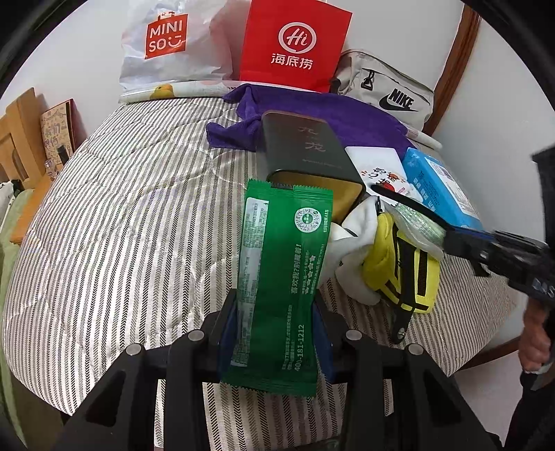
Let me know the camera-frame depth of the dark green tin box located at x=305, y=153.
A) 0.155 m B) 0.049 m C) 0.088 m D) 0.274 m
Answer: A
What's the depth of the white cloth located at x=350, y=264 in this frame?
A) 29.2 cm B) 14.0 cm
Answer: B
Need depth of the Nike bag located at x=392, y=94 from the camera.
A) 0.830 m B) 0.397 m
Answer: B
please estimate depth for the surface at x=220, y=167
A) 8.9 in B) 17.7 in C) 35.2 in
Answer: A
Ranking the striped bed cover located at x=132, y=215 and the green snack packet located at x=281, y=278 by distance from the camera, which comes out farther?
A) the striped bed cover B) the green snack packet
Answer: A
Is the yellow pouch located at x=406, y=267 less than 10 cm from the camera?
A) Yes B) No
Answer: B
